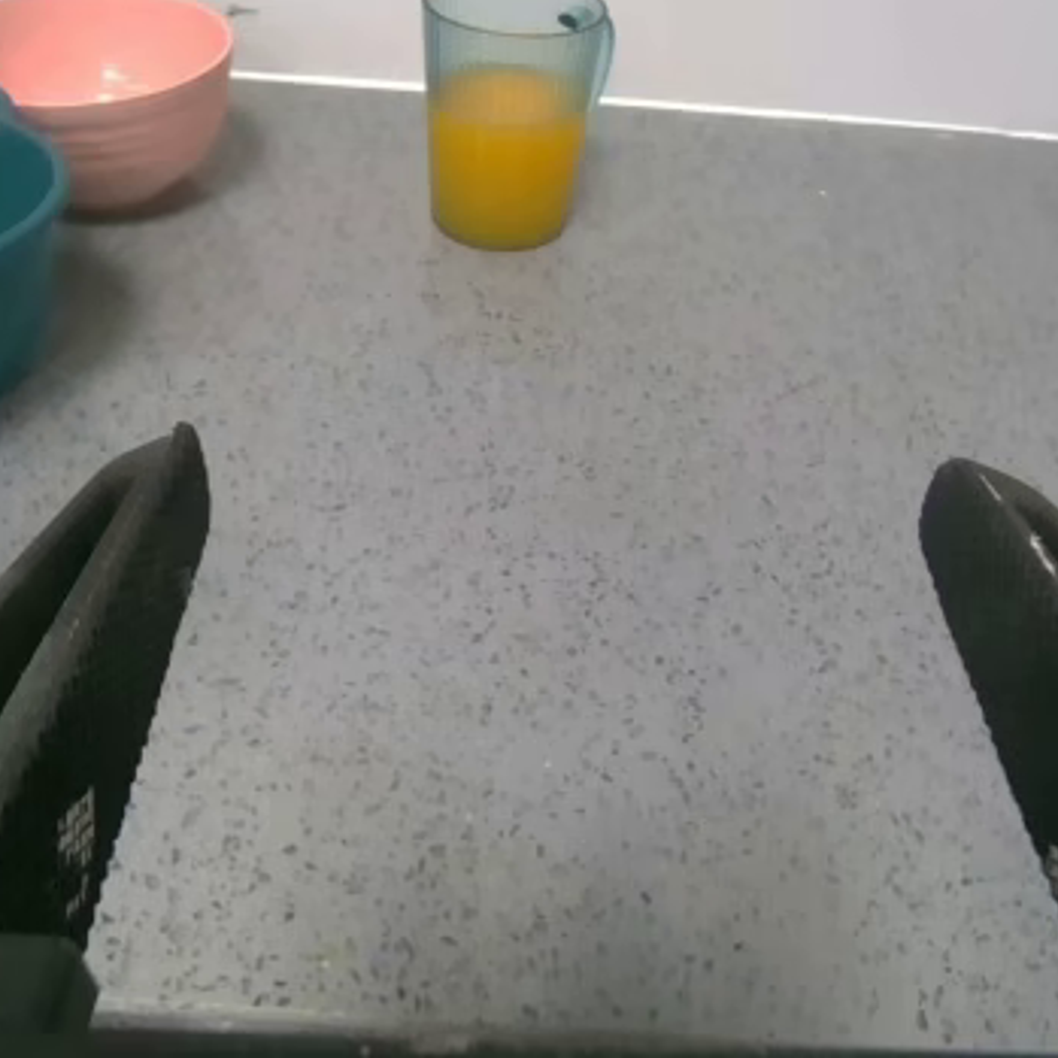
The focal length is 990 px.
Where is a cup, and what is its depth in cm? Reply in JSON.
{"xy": [544, 37], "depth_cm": 41.9}
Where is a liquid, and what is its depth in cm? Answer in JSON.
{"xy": [504, 113], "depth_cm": 44.2}
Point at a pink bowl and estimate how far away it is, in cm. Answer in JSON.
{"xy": [107, 56], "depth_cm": 53.3}
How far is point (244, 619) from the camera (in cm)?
32.7
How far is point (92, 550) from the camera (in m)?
0.099
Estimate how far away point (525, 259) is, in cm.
49.4
